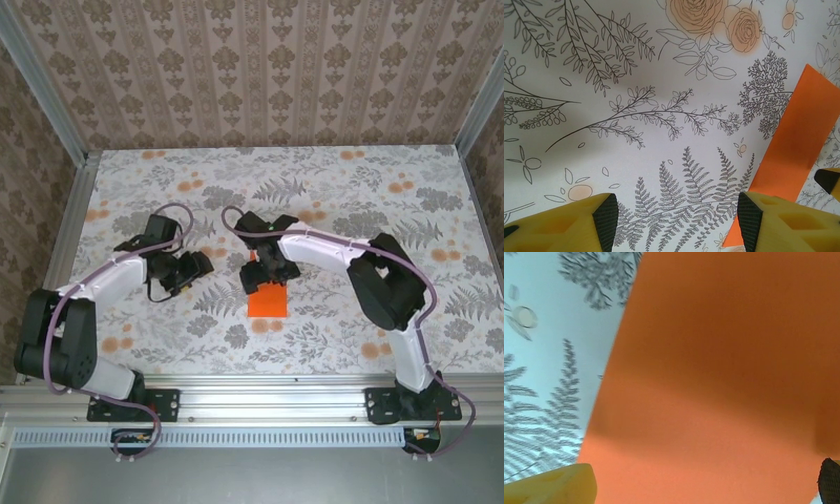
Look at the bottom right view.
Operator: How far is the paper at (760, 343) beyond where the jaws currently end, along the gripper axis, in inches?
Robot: 0.7
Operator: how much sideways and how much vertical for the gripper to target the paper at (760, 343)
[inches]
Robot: right 0.7; up 1.6
